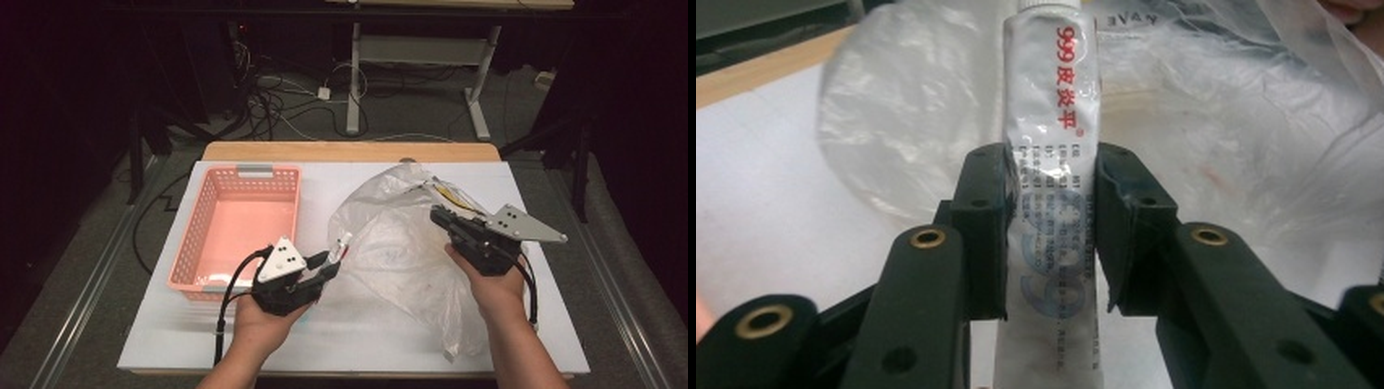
### Guess how far point (1205, 95) is from the lens.
[a] 26 cm
[b] 39 cm
[b]

### Guess how far the white red-lettered tube at (1049, 167) is from the lens.
[a] 9 cm
[b] 19 cm
[a]

### Guess how far point (1060, 15) is from the lens.
[a] 8 cm
[b] 12 cm
[a]

### Guess how far point (740, 286) is from the lens.
[a] 12 cm
[b] 22 cm
[b]

### Guess how far point (1301, 207) is from the lens.
[a] 48 cm
[b] 30 cm
[b]

